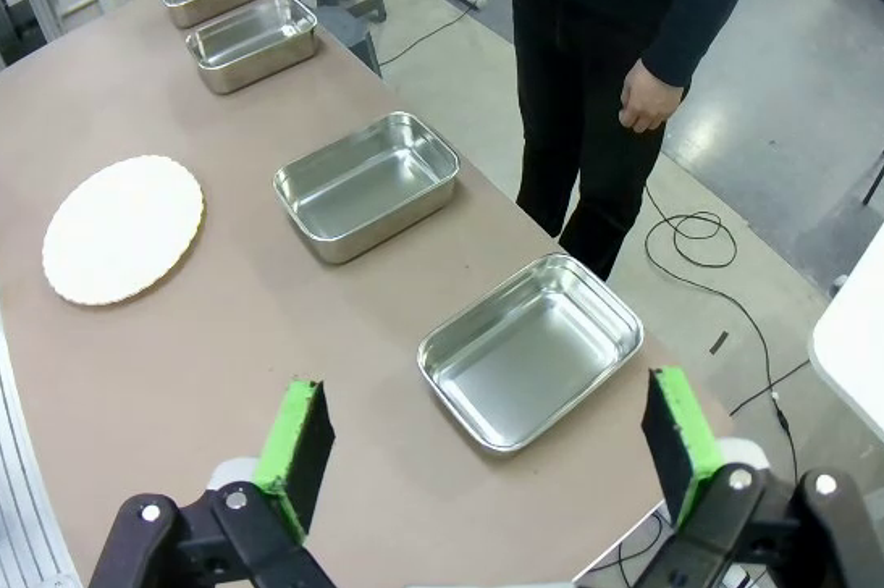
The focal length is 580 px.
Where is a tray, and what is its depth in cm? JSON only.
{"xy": [532, 346], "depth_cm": 55.5}
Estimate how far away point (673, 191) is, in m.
1.85
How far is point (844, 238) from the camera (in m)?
1.72
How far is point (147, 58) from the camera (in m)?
0.85
